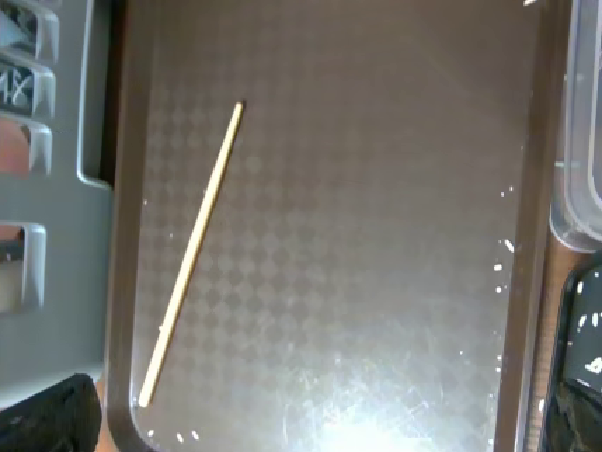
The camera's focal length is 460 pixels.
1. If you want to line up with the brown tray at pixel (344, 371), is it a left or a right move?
right
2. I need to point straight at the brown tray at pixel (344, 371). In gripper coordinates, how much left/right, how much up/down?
right by 2cm, down by 12cm
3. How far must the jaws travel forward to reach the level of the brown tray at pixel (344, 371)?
16cm
